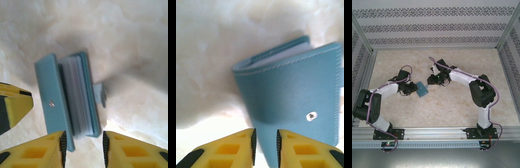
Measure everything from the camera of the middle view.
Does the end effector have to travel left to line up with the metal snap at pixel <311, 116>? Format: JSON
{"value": false}
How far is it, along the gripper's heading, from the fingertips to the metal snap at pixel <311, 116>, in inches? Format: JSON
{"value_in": 0.6}
